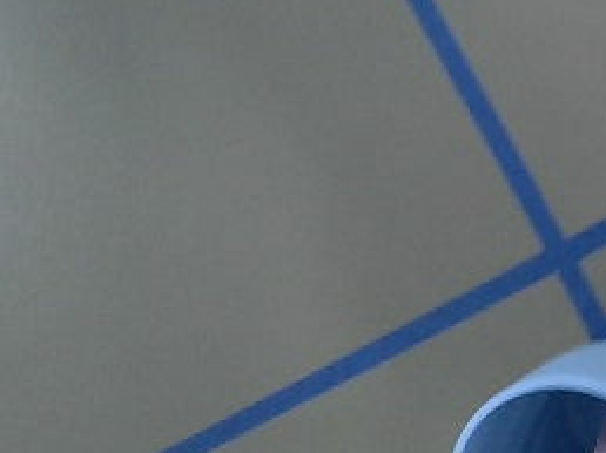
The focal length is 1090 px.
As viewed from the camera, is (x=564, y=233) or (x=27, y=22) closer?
(x=564, y=233)

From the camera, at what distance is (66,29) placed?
0.520 metres

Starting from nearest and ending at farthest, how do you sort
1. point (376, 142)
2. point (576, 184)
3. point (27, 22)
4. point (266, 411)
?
point (576, 184) → point (376, 142) → point (266, 411) → point (27, 22)

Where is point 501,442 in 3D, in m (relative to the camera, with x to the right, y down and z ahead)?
(0.068, 0.075, 0.375)

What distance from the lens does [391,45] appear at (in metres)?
0.447

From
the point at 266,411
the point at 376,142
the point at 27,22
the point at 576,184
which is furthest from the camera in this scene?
the point at 27,22

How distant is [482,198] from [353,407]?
0.359 ft

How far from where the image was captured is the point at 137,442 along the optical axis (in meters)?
0.530

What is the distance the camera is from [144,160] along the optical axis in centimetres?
50.9

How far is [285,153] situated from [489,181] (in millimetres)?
93

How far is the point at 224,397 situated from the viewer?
1.656 ft

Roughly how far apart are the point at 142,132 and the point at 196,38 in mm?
51

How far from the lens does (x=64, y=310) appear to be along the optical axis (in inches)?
21.26

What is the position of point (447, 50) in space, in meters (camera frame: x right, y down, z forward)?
(0.058, -0.072, 0.436)

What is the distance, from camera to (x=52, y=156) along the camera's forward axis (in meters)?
0.532

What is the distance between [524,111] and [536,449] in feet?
0.429

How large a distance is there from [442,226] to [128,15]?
177mm

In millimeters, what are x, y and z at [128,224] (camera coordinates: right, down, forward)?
(-80, -2, 518)

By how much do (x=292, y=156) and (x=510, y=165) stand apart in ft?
0.323

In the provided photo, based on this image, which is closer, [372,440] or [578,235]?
[578,235]

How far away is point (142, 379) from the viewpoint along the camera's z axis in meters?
0.524

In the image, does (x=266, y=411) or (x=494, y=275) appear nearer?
(x=494, y=275)

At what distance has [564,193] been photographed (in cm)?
42.1
